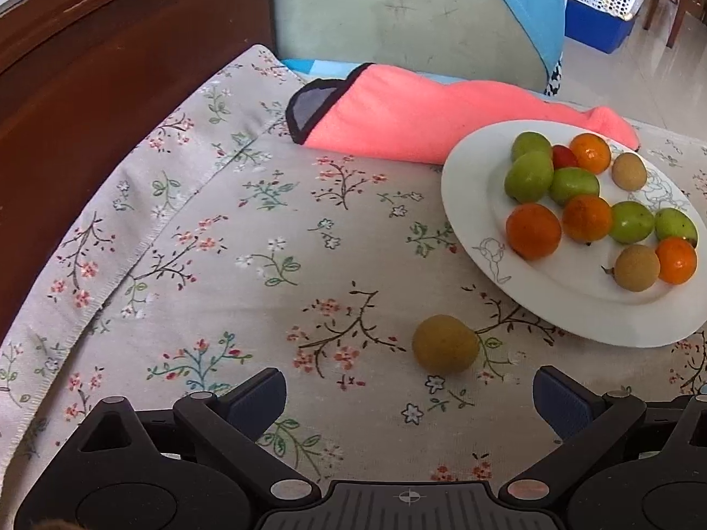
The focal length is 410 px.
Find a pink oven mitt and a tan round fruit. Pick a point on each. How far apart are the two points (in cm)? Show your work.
Pink oven mitt: pixel (427, 117), depth: about 28.5 cm
Tan round fruit: pixel (446, 343), depth: about 17.5 cm
Offset in the image plane: about 14.7 cm
Depth offset = 28.5 - 17.5 = 11.0 cm
Distance = sqrt(offset in the image plane^2 + depth offset^2) = sqrt(14.7^2 + 11.0^2) = 18.4 cm
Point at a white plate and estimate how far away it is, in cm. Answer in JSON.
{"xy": [573, 301], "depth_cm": 20.3}
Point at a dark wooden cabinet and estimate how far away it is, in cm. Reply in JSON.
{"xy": [102, 52], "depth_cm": 17.5}
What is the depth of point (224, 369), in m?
0.177
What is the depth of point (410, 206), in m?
0.253
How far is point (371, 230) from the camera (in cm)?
23.8
